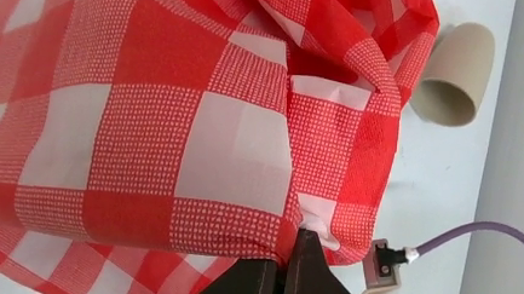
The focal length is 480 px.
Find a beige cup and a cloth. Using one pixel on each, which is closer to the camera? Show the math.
Beige cup: pixel (459, 101), depth ≈ 55.3 cm
Cloth: pixel (179, 88), depth ≈ 14.1 cm
Depths: 14.1 < 55.3
Closer: cloth
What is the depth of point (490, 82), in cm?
69.1
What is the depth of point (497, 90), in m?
0.717
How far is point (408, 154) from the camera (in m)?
0.570
